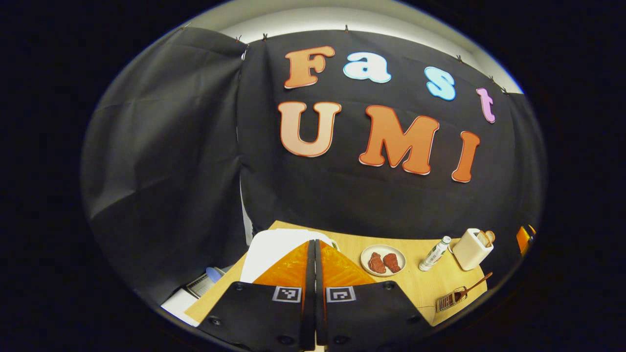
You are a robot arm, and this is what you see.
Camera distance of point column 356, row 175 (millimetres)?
730
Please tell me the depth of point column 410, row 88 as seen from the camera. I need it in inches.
20.1
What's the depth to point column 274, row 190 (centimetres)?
97.1
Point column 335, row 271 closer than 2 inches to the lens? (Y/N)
N
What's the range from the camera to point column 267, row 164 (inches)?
35.8
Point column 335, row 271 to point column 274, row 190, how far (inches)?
36.2
